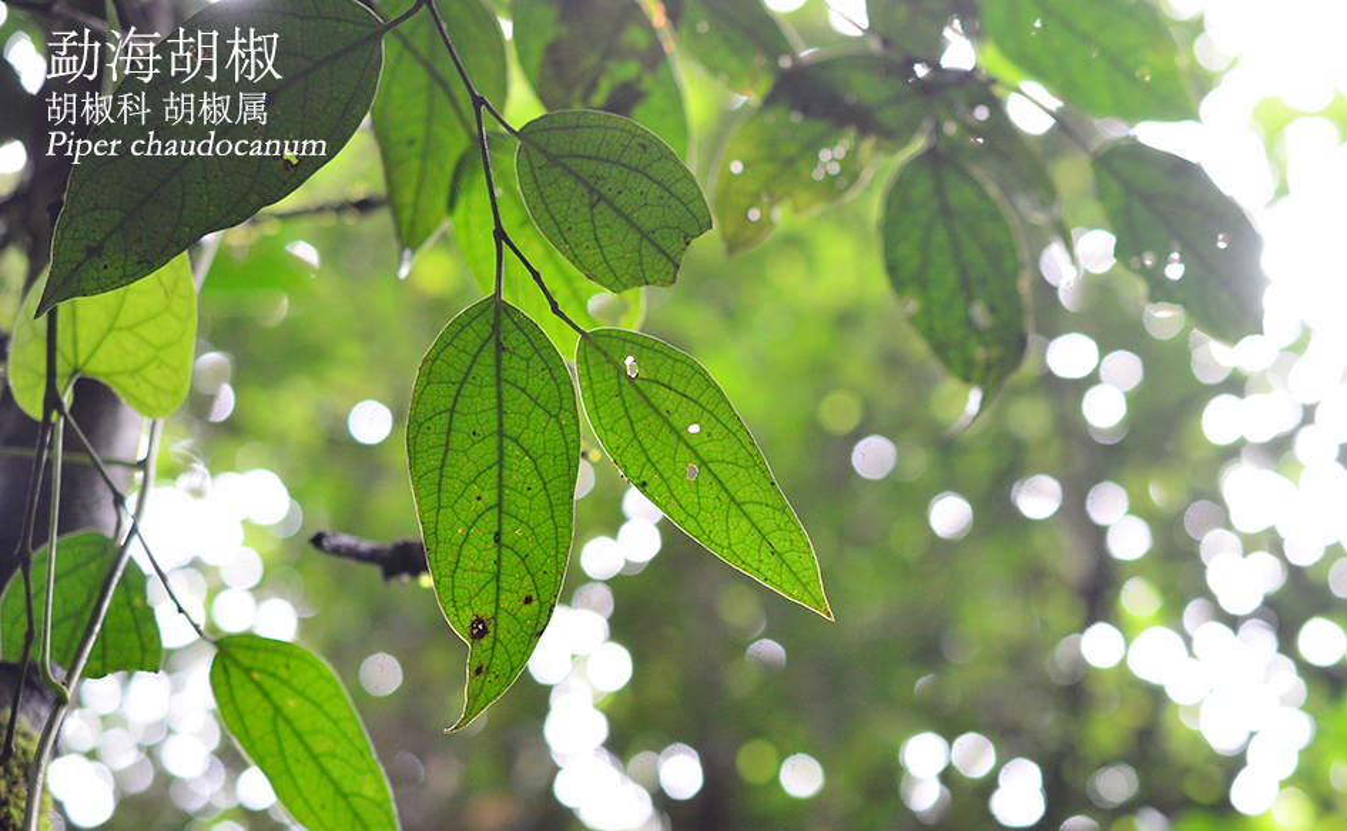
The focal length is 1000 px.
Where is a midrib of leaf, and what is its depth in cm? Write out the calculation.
Location: (704, 465)
Endpoints: (587, 334), (830, 619)
Apparent size = √((830 − 587)² + (619 − 334)²) = 375 px
Real size ≈ 8.8 cm
Distance from the camera = focal length × real size ÷ apparent size = 1000 × 8.8 ÷ 375 = 23.5 cm
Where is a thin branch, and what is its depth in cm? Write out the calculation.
Location: (136, 530)
Endpoints: (62, 411), (210, 642)
Apparent size = √((210 − 62)² + (642 − 411)²) = 274 px
Real size ≈ 7.5 cm
Distance from the camera = focal length × real size ÷ apparent size = 1000 × 7.5 ÷ 274 = 27.4 cm
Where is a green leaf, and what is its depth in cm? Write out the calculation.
Location: (496, 485)
Endpoints: (492, 297), (496, 694)
Apparent size = √((496 − 492)² + (694 − 297)²) = 397 px
Real size ≈ 8.9 cm
Distance from the camera = focal length × real size ÷ apparent size = 1000 × 8.9 ÷ 397 = 22.4 cm
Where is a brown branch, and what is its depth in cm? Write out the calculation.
Location: (375, 553)
Endpoints: (310, 538), (425, 563)
Apparent size = √((425 − 310)² + (563 − 538)²) = 118 px
Real size ≈ 3.6 cm
Distance from the camera = focal length × real size ÷ apparent size = 1000 × 3.6 ÷ 118 = 30.5 cm
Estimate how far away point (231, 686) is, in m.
0.281
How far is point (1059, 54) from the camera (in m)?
0.363
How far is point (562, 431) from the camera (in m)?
0.227
